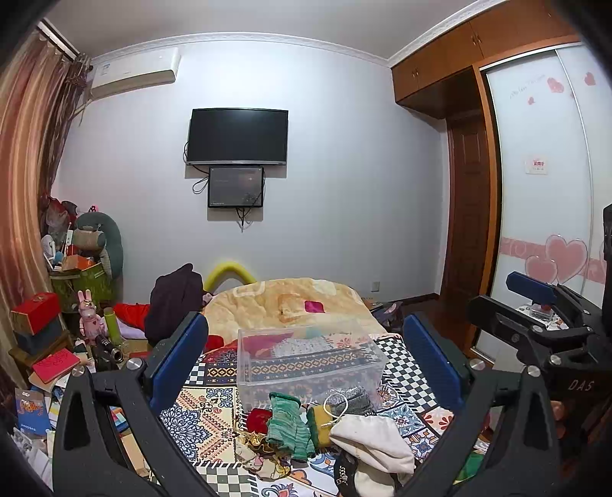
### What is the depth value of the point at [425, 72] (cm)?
136.8 centimetres

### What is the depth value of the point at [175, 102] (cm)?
135.6 centimetres

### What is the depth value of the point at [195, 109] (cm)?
135.5 centimetres

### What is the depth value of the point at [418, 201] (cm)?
209.1 centimetres

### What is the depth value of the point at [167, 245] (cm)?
153.5 centimetres

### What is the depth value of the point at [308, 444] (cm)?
24.3 centimetres

